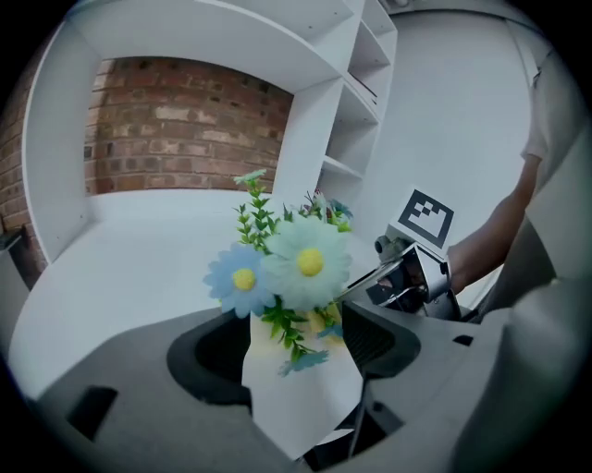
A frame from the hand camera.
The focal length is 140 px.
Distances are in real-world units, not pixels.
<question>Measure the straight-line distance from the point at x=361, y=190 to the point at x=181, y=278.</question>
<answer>25.8 inches</answer>
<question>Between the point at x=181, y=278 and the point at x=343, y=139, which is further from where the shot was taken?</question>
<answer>the point at x=343, y=139</answer>
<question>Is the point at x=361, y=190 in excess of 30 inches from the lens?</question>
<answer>no</answer>
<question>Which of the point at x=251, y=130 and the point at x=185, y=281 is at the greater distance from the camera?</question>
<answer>the point at x=251, y=130</answer>
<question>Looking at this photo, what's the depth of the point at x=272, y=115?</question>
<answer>18.9 inches</answer>
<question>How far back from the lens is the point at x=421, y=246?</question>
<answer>4.1 inches</answer>
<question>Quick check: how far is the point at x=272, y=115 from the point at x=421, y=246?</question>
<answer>26.8 inches</answer>
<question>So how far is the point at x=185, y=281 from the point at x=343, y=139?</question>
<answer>30.6 inches</answer>
